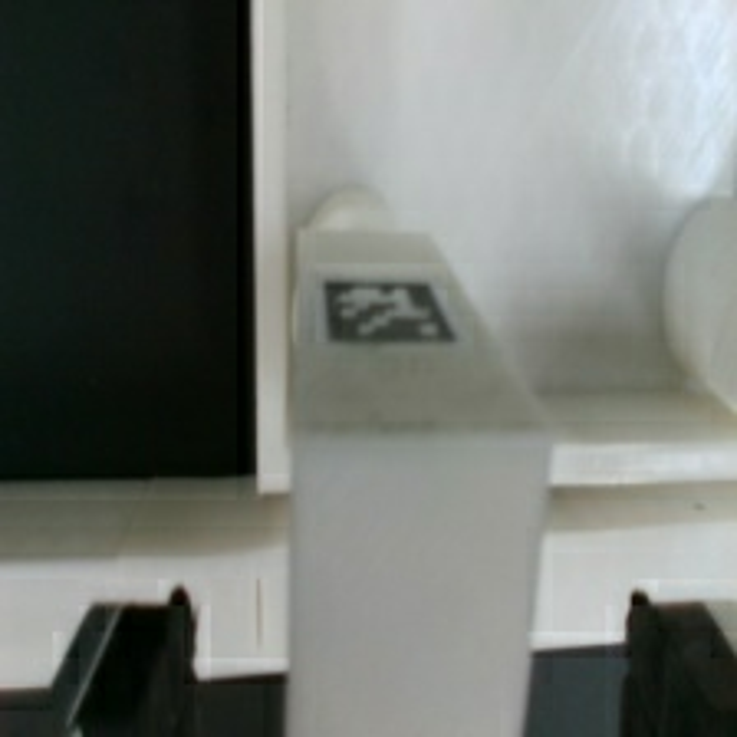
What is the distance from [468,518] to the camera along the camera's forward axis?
67 mm

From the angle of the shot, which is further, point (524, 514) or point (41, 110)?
point (41, 110)

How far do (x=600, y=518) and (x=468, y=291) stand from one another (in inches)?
2.08

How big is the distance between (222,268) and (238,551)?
1.87 inches

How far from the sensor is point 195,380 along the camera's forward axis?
15.9 cm

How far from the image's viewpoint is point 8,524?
14.1 cm

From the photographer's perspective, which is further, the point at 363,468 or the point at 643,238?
the point at 643,238

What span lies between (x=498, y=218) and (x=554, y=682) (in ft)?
0.316

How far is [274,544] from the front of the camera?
142 millimetres

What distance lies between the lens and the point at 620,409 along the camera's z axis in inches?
6.44

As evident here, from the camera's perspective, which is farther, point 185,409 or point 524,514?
point 185,409

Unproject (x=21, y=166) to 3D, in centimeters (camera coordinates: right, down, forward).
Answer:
(-9.8, -3.1, 14.5)

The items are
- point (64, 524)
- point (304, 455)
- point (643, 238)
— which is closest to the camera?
point (304, 455)

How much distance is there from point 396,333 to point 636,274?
0.112 meters

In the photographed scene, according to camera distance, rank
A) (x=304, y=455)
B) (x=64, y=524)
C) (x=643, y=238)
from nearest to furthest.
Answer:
(x=304, y=455) < (x=64, y=524) < (x=643, y=238)

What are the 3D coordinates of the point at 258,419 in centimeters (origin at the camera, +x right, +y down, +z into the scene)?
(-3.0, 0.8, 13.4)

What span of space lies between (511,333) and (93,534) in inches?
4.93

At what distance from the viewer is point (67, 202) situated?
148 millimetres

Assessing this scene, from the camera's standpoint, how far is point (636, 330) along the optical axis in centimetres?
16.8

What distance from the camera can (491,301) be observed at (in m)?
0.162

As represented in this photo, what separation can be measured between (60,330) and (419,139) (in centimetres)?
11.0

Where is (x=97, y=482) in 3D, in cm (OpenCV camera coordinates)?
(-8.4, 2.1, 15.9)

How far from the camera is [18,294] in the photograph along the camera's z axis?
0.150 metres
